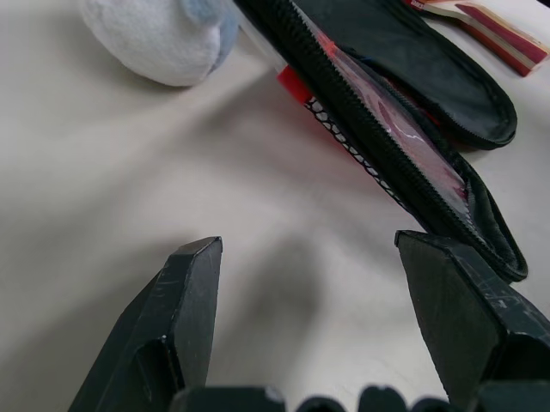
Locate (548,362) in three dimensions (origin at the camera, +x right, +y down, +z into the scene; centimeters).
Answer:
(4.7, 2.7, 5.7)

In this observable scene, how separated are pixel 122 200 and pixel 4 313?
4.7 cm

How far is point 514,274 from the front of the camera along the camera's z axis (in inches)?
4.42

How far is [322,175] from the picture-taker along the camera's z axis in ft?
0.514

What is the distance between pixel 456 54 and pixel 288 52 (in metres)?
0.231

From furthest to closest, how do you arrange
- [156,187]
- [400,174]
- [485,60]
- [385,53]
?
1. [485,60]
2. [385,53]
3. [156,187]
4. [400,174]

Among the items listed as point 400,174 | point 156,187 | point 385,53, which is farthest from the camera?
point 385,53

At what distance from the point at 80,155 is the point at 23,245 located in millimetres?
38

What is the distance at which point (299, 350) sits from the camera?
0.362ft

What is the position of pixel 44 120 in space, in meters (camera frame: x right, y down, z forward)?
(-0.086, -0.033, 0.125)

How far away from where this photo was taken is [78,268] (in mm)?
103

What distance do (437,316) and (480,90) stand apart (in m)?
0.219

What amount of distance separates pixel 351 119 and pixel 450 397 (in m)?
0.070

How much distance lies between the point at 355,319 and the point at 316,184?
0.060 meters

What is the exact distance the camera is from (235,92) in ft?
0.546

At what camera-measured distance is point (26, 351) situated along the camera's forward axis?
88 millimetres

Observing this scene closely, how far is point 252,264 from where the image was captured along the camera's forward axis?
0.121 metres

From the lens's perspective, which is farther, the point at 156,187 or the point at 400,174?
the point at 156,187

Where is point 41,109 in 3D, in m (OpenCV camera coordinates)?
(-0.089, -0.038, 0.127)

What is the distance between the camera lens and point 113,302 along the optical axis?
10.0 cm

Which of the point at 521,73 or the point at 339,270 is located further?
the point at 521,73

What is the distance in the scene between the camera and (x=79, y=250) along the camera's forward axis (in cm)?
10.5

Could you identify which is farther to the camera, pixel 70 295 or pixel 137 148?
pixel 137 148
